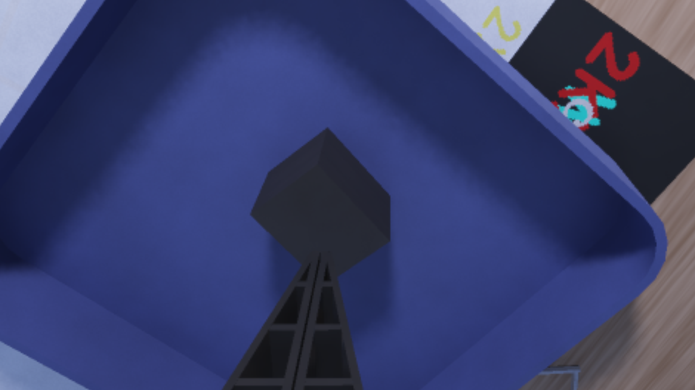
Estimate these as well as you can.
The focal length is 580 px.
Tool tip up/down in camera frame to the block at (324, 204)	up
end effector aim correction toward the tray at (225, 93)	left: 42 mm and up: 44 mm
gap fingertips the spot at (481, 175)	84 mm
the spot at (34, 220) sideways distance from gripper	left: 131 mm
